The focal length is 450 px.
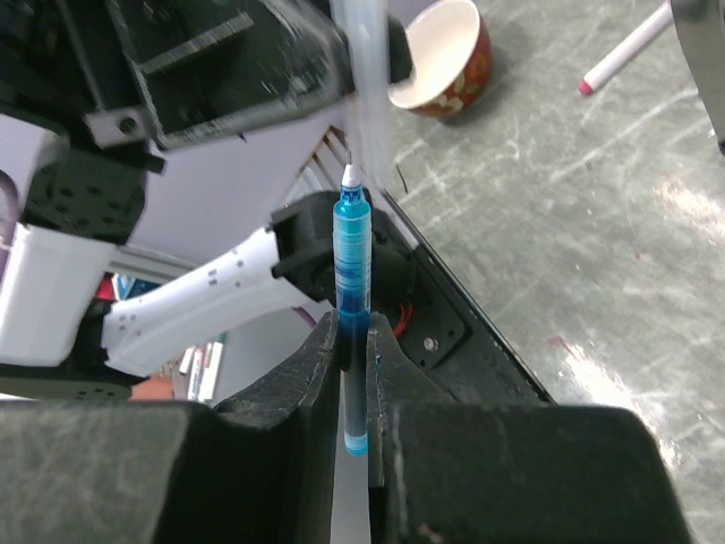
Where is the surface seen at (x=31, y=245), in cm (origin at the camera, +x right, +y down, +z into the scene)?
(-20.9, -1.5, 27.0)

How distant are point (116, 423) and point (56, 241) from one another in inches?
11.63

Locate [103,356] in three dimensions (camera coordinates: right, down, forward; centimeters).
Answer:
(-24.1, 7.8, 39.7)

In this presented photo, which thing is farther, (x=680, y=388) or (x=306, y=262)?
(x=306, y=262)

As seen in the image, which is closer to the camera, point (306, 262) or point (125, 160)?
point (125, 160)

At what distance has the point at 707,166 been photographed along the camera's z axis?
0.29 metres

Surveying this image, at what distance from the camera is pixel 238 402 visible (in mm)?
75

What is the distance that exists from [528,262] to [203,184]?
0.46 m

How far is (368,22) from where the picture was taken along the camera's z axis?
0.09 metres

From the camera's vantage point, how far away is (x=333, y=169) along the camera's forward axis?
616mm

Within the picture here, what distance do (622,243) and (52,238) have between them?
38.0 centimetres

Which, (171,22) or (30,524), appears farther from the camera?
(171,22)

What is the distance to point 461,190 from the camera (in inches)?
17.44

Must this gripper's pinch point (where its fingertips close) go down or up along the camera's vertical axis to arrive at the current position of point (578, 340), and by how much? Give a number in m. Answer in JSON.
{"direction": "down", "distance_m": 0.033}

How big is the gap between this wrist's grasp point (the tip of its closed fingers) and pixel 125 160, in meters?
0.17

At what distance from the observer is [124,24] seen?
129 mm

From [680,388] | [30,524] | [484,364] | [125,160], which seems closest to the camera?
[30,524]

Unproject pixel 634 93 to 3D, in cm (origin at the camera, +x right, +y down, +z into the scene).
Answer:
(20.5, -13.7, 34.2)

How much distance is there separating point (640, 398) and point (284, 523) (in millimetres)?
298

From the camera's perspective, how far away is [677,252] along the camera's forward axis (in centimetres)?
29.3

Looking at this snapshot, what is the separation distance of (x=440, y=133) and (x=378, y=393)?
445mm

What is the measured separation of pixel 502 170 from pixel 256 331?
41.9 cm

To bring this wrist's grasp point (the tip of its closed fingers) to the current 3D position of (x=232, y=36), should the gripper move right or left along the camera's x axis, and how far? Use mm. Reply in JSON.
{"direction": "left", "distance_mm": 31}

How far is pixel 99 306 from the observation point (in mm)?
412

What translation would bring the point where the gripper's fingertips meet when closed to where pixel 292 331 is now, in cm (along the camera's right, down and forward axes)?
(-9.8, 6.3, 43.8)

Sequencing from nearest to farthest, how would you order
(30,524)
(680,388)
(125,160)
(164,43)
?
(30,524) → (164,43) → (125,160) → (680,388)

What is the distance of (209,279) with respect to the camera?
1.236ft
